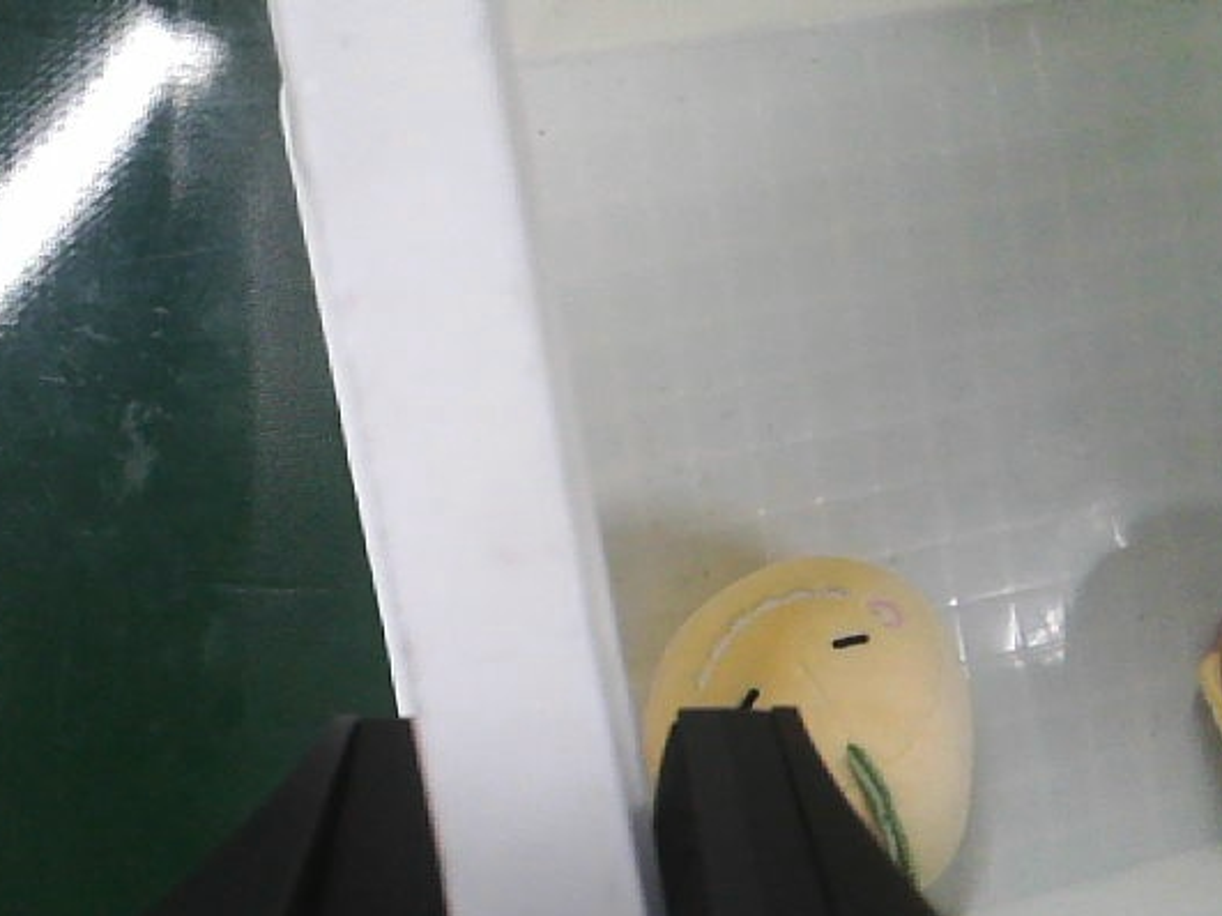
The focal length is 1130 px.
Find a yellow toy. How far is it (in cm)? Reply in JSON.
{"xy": [845, 691], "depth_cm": 25.6}
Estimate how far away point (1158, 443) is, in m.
0.339
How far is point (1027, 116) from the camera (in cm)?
33.2
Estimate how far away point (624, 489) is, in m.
0.314
